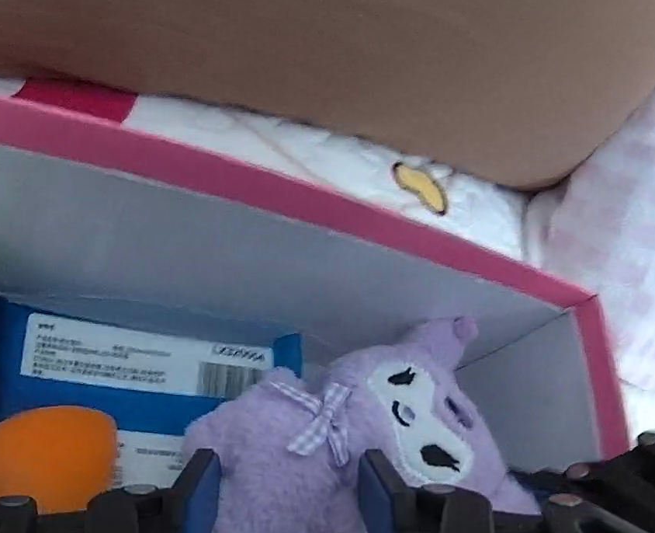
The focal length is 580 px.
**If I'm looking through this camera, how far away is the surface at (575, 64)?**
Roughly 28.5 centimetres from the viewpoint.

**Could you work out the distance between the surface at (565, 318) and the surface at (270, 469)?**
Just about 13.2 centimetres.

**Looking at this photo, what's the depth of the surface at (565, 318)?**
Estimated at 21.2 centimetres.

